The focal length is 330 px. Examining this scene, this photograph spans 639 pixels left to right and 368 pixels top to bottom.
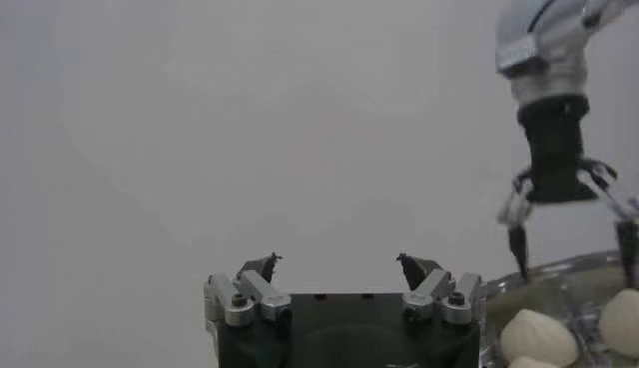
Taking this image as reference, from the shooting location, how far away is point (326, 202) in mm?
674

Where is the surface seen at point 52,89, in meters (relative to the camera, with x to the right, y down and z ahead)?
(-0.544, -0.193, 0.657)

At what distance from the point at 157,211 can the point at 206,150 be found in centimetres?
15.4

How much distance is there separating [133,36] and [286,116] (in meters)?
0.360

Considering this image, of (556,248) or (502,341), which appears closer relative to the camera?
(502,341)

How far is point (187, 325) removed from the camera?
629 millimetres

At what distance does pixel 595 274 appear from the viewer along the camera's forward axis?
1.319 ft

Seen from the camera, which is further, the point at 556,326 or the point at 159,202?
the point at 159,202

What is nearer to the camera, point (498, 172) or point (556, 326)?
point (556, 326)

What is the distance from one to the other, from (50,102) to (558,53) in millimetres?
849

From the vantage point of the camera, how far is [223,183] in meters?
0.665

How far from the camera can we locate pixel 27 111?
64.7 cm

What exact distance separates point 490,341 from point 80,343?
2.315 feet

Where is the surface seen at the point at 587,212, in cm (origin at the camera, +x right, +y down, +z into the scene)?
(59.3, 6.0, 72.3)

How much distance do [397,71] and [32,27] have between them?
0.752 m

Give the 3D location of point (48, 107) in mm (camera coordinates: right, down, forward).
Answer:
(-548, -156, 653)

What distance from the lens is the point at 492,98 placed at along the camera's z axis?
751 millimetres

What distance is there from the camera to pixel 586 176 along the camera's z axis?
32.0cm

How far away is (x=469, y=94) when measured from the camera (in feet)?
2.441

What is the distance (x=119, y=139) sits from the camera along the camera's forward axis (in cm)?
65.9

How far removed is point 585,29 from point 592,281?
11.70 inches
